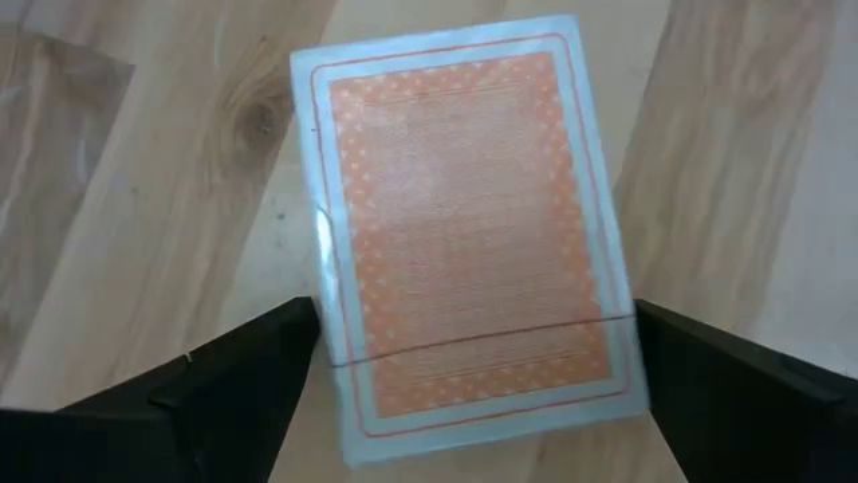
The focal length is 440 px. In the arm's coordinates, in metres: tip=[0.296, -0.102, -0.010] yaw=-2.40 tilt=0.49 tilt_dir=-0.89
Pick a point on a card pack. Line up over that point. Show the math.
Card pack: at (468, 213)
Going straight down, the gripper lands at: (472, 321)
Error right in the picture ≈ -0.002 m
Error up in the picture ≈ 0.024 m
Picture right, in the arm's axes = (cos(yaw), sin(yaw)) = (cos(-2.40), sin(-2.40)) = (-0.737, -0.675)
Picture up, in the arm's axes = (-sin(yaw), cos(yaw)) = (0.675, -0.737)
Move = error right × picture right + error up × picture up = -0.002 × (-0.737, -0.675) + 0.024 × (0.675, -0.737) = (0.018, -0.016) m
Goal = tip + move = (0.296, -0.102) + (0.018, -0.016) = (0.314, -0.118) m
Length of the move = √(0.018² + (-0.016)²) = 0.024 m
Lined up before the move (within 0.02 m)? 0.024 ≥ 0.02, so no
